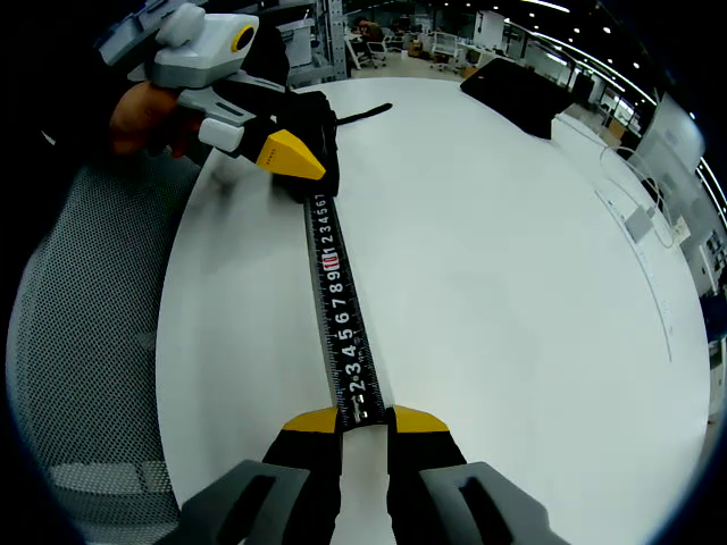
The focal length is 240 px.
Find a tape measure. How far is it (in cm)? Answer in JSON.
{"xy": [347, 351], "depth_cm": 11.8}
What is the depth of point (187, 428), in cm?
11.8
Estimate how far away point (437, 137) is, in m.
0.241
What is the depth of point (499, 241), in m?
0.174
